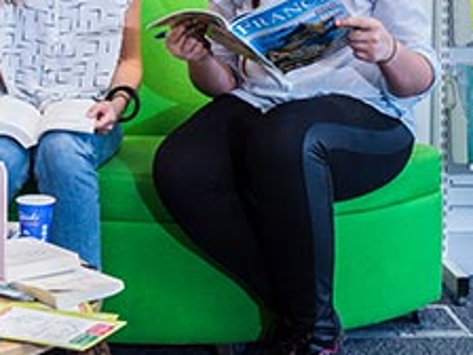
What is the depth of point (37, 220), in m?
1.832
